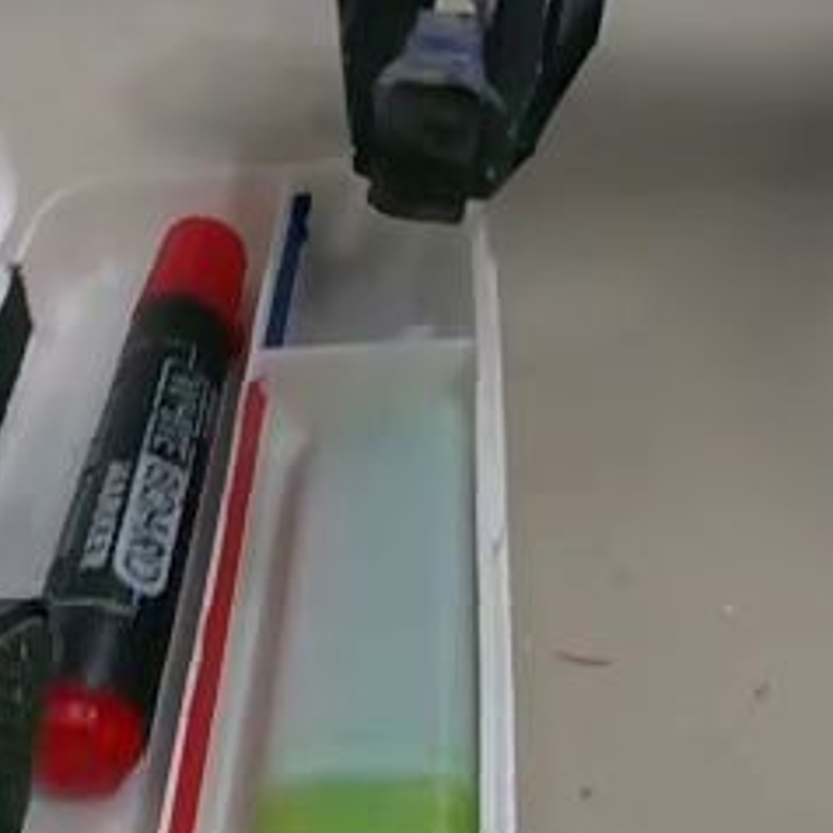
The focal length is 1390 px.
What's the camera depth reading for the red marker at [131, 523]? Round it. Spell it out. Nineteen centimetres.
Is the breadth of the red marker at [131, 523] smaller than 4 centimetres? Yes.
